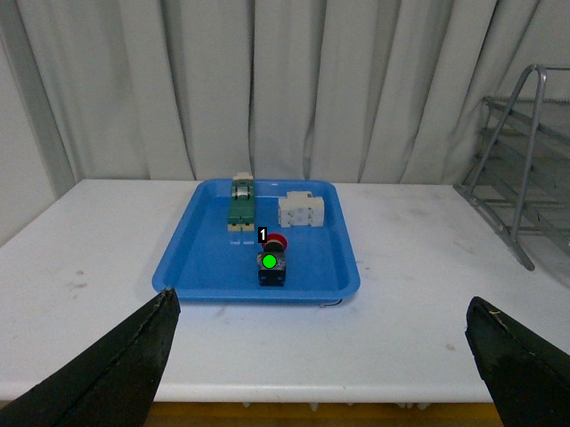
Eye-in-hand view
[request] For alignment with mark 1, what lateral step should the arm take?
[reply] 0.028 m left or so.
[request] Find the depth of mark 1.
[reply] 0.482 m or so.
